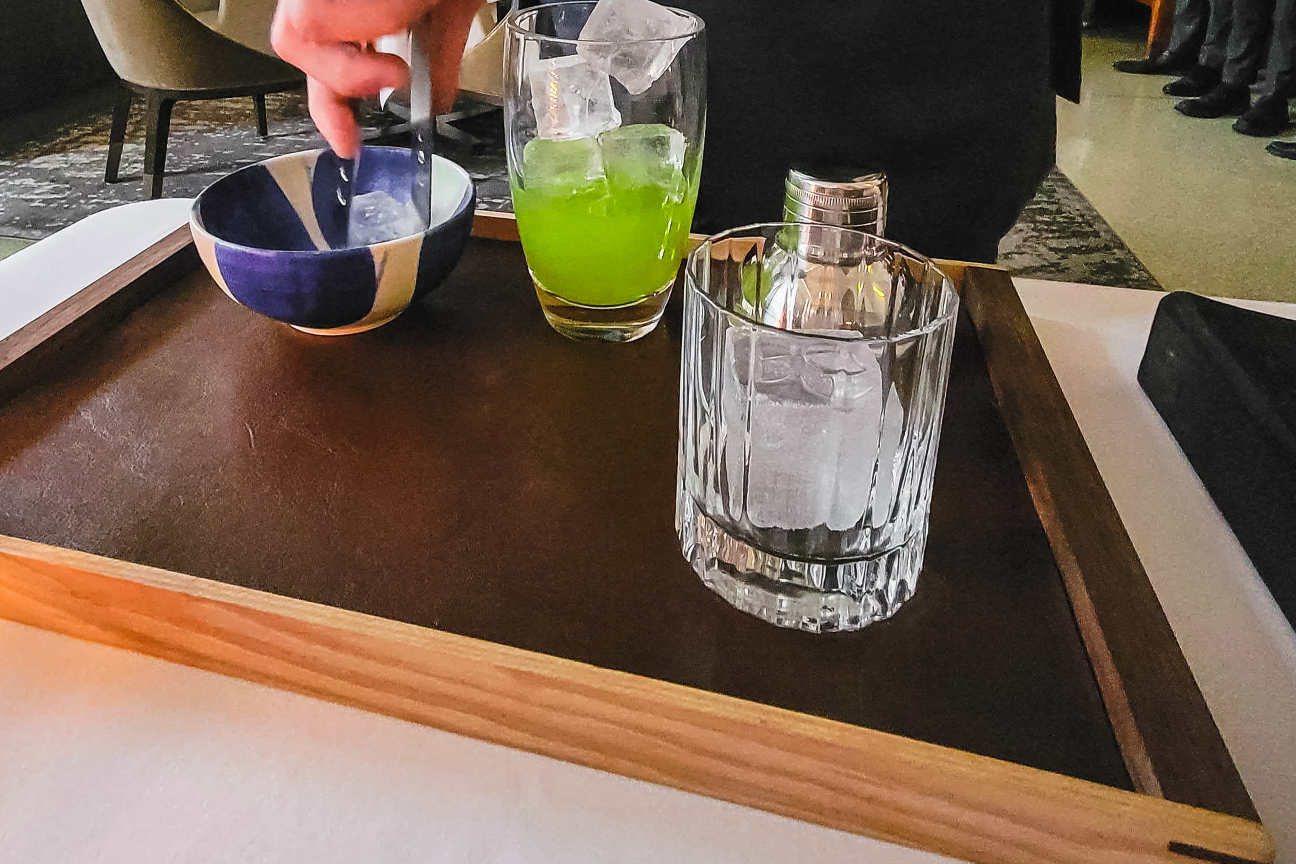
Q1. how long the fluted glass tumbler @ [812, 420] is?
A: 108 millimeters B: 233 millimeters
A1. A: 108 millimeters

Q2. Length of the blue and white ceramic bowl (longest side)?
A: 173 millimeters B: 101 millimeters
A2. B: 101 millimeters

Q3. What's the distance to the fluted glass tumbler @ [812, 420] from the camera position?
A: 335 millimeters B: 534 millimeters
A3. A: 335 millimeters

Q4. What distance is the blue and white ceramic bowl from the camera at?
A: 213 millimeters B: 445 millimeters C: 102 millimeters D: 929 millimeters
A4. B: 445 millimeters

Q5. Planning a pinch grasp on the fluted glass tumbler @ [812, 420]: how wide is it?
A: 45 millimeters B: 69 millimeters C: 106 millimeters
A5. B: 69 millimeters

Q6. Say the depth of the tall glass of green drink @ [605, 155].
A: 462 millimeters B: 708 millimeters
A6. A: 462 millimeters

